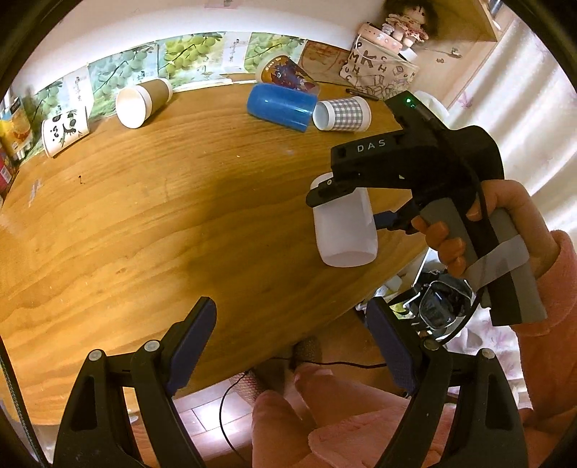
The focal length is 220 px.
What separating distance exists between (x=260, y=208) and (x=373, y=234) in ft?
0.406

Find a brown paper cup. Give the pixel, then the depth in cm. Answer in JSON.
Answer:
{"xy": [142, 101], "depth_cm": 21.5}

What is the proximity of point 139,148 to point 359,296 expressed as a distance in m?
0.341

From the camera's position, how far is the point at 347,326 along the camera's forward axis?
97.0 centimetres

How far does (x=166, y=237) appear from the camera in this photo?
0.654 feet

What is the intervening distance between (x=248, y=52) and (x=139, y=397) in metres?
0.601

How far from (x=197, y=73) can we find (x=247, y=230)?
1.389 ft

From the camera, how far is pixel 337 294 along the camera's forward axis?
22.2 cm

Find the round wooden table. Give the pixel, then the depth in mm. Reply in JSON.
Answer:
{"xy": [144, 216], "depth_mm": 201}

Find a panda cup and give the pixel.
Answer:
[65,130]

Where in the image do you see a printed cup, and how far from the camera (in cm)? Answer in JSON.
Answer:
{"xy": [285, 74], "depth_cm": 32.3}

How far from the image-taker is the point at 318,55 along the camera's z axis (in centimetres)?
46.0

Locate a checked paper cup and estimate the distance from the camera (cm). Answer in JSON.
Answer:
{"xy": [343, 115], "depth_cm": 31.2}

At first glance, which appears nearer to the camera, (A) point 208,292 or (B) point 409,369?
(B) point 409,369

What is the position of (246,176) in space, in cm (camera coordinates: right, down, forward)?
(-5.2, -7.8, 25.8)

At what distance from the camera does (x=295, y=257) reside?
22.9cm

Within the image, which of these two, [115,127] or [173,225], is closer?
[173,225]

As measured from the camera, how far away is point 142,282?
17.3 centimetres

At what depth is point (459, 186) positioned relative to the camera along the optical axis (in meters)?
0.113

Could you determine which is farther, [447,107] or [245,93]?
[447,107]

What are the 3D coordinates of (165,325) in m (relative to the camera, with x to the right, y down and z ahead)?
(-0.109, 0.075, 0.164)

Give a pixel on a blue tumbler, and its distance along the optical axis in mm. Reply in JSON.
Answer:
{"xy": [280, 106], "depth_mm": 283}

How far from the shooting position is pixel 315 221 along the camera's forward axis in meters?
0.215
